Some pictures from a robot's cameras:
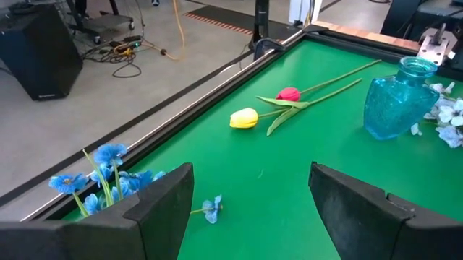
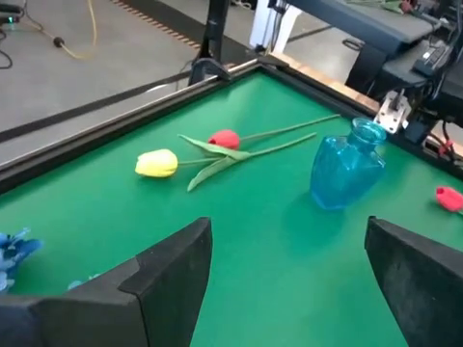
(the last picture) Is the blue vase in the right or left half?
right

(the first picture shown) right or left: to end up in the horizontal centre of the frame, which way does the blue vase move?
left

